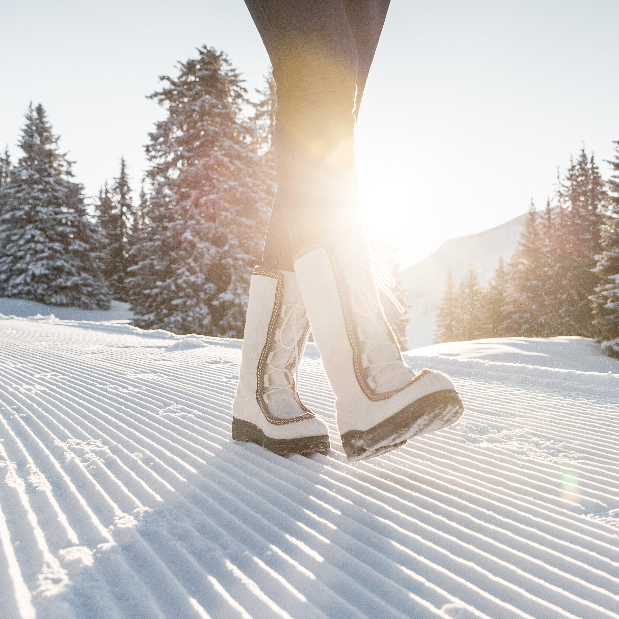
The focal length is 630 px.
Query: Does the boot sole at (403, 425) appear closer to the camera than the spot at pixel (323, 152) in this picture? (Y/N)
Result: Y
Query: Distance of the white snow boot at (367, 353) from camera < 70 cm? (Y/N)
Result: N
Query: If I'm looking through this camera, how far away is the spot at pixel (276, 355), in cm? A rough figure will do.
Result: 141 cm
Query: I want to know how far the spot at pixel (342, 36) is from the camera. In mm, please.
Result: 1269 mm
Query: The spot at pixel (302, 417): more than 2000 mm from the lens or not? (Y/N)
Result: N
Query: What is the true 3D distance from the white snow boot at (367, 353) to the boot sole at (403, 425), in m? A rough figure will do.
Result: 0.17 m
